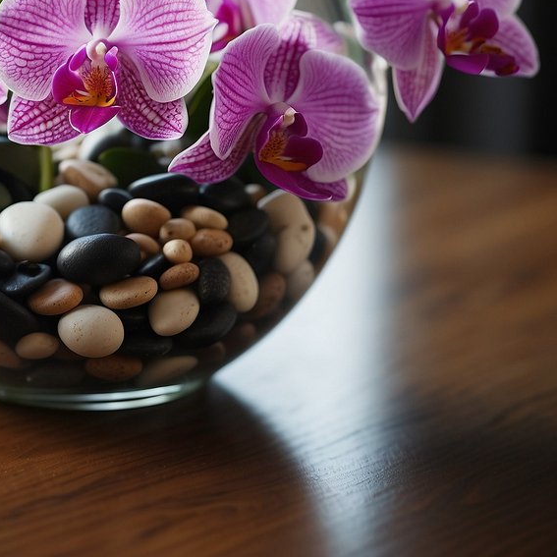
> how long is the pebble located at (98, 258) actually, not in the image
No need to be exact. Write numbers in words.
One inch
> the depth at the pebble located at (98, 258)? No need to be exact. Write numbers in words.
Twenty-six inches
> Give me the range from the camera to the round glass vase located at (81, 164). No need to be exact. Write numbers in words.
Twenty-seven inches
